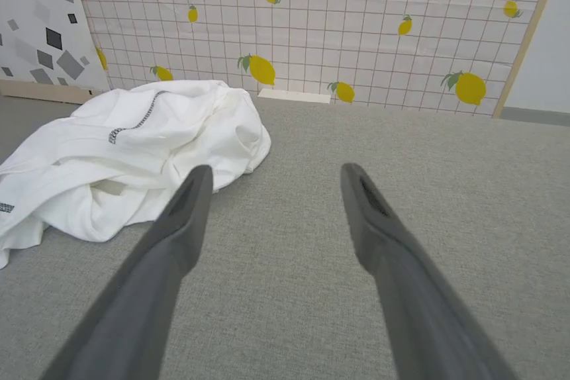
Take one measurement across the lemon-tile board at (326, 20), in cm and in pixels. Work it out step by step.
True size ≈ 123.5 cm
Opposite edges: (88, 20), (531, 20)
Apparent size = 531 − 88 = 443 px
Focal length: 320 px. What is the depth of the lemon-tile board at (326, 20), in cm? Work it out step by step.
Distance from the camera = focal length × true size / apparent size = 320 × 123.5 / 443 = 89.2 cm
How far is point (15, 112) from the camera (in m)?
1.21
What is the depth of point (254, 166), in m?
0.33
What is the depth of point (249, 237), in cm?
26.4
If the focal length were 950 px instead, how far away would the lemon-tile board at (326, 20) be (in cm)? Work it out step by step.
Distance from the camera = focal length × true size / apparent size = 950 × 123.5 / 443 = 264.8 cm
